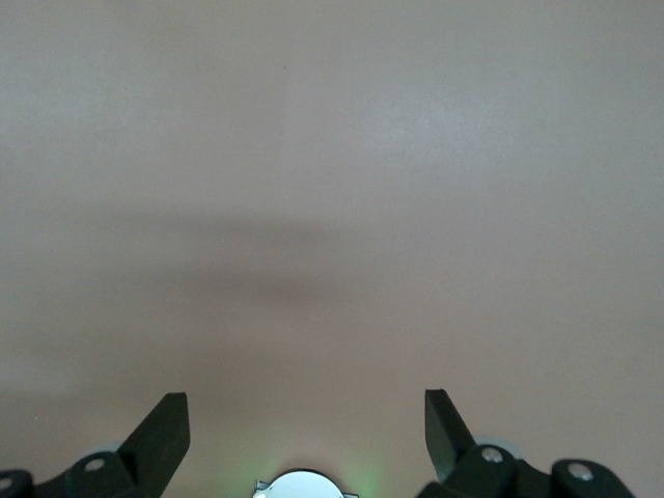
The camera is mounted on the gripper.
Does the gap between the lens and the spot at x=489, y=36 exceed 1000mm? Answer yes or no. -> no
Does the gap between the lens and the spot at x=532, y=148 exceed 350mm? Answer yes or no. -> yes
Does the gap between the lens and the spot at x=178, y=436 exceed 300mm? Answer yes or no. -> no
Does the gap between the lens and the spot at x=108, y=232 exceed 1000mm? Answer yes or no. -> no
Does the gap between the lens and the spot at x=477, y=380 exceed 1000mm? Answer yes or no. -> no
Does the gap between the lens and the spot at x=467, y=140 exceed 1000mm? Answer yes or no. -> no
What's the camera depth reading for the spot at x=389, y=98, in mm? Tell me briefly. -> Around 587mm.
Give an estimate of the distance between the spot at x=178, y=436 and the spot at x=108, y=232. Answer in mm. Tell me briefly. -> ~603mm
